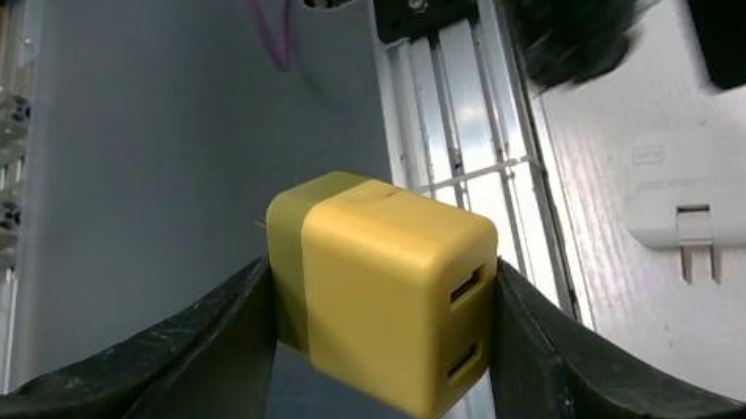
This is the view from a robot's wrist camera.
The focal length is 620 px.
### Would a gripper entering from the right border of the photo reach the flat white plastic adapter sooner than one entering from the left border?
Yes.

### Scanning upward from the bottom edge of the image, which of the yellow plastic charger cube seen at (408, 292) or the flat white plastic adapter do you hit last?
The flat white plastic adapter.

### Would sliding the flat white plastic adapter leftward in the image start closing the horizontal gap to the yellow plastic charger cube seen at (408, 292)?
Yes.

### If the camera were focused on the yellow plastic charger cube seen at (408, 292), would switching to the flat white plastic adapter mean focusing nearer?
No.

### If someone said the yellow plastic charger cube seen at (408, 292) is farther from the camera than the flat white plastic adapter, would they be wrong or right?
Wrong.

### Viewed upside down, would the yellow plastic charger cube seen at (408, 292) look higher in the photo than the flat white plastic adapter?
Yes.

